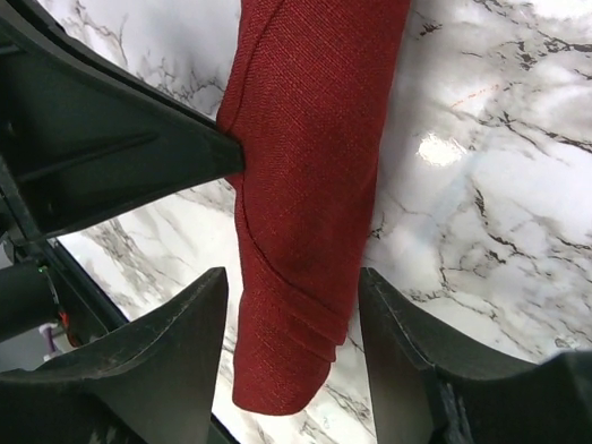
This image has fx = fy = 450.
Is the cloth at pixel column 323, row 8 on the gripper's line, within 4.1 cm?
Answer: No.
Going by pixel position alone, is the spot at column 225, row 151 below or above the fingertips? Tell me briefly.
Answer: In the photo, the spot at column 225, row 151 is above the fingertips.
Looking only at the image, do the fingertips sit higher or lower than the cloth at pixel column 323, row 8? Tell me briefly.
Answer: In the image, the fingertips appear lower than the cloth at pixel column 323, row 8.
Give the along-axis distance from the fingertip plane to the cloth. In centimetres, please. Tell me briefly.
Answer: 5.8 cm from the fingertips.
